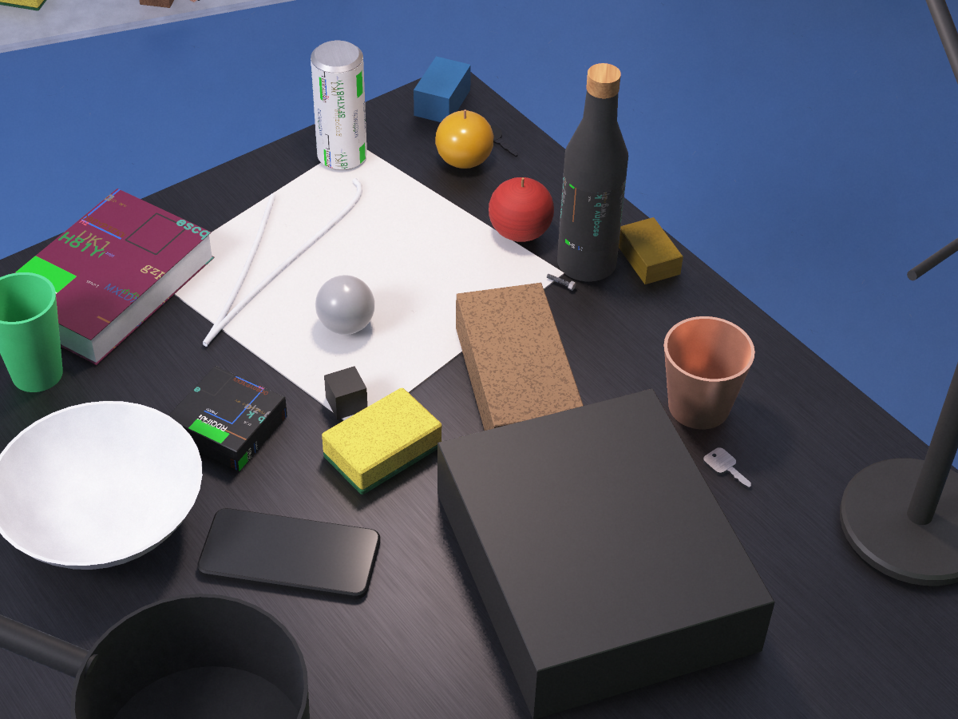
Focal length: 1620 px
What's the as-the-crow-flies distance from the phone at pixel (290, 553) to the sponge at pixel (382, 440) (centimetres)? ~13 cm
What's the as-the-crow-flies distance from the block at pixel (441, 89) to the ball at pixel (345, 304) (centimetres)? ~36 cm
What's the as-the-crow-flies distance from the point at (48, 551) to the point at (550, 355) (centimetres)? ~47 cm
